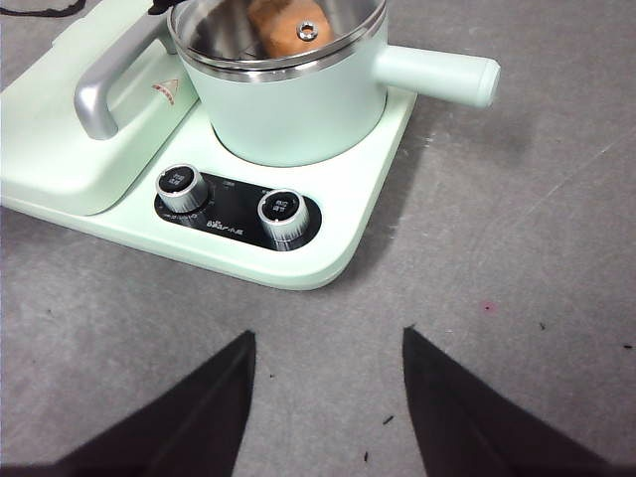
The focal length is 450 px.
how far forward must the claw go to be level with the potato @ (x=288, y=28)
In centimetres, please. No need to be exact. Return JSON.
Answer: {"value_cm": 24}
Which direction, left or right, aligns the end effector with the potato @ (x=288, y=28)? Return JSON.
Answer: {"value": "left"}
